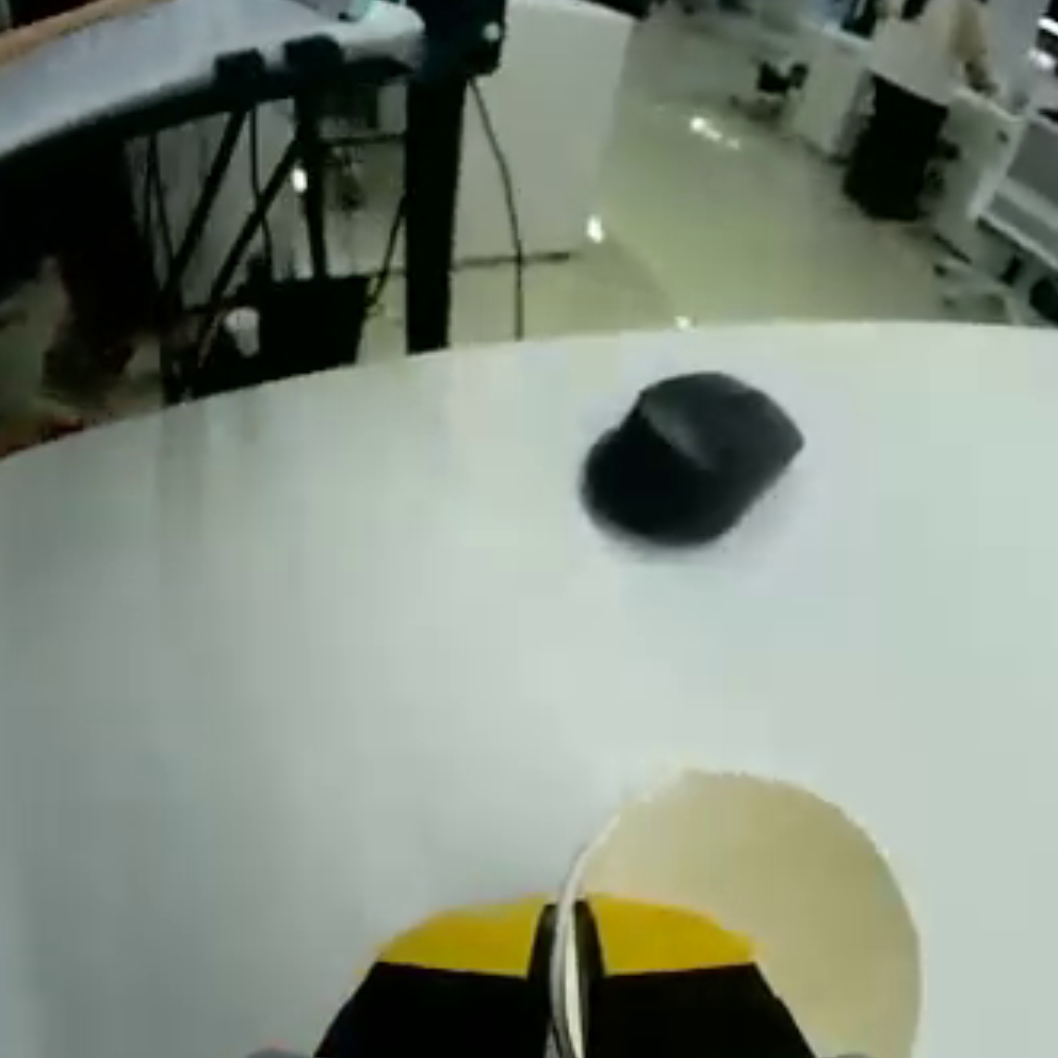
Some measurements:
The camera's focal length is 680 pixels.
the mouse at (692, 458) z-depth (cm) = 23.2
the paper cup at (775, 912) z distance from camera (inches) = 4.2
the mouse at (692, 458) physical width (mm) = 56
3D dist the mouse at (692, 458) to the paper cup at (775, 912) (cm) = 16.2
